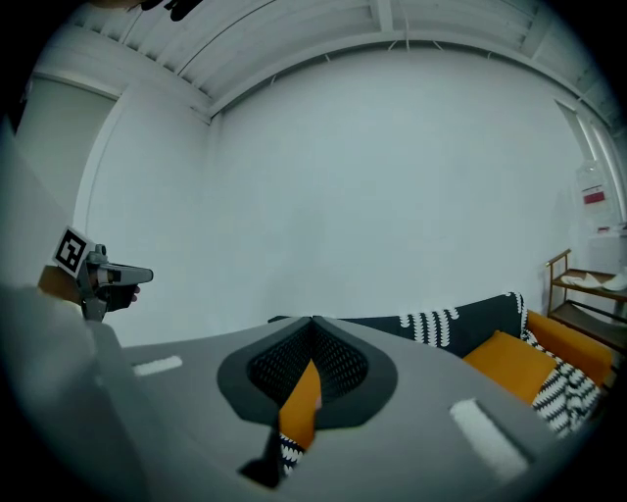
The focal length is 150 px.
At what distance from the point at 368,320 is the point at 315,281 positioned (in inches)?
14.18

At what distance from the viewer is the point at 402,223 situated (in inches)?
26.54

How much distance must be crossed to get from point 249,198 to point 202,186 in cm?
62.2

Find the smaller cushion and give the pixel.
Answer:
(511, 364)

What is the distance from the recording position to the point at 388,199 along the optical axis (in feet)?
2.278

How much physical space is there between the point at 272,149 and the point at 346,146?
20.91 inches

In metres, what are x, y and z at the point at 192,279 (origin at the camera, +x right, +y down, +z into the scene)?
(-0.983, 0.276, 0.970)

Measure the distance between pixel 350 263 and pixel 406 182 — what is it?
515mm

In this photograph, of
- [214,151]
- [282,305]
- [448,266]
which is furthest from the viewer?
[214,151]

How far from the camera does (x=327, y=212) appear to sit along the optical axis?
807 millimetres

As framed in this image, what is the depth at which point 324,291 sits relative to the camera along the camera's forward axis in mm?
818

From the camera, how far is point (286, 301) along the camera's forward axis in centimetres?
90.8

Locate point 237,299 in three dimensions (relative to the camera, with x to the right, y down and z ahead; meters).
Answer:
(-0.614, 0.428, 1.054)

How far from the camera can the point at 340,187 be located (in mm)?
780

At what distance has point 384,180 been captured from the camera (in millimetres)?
697

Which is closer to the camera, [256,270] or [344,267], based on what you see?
[344,267]

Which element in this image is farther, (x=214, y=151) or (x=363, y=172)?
(x=214, y=151)

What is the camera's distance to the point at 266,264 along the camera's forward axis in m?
0.955
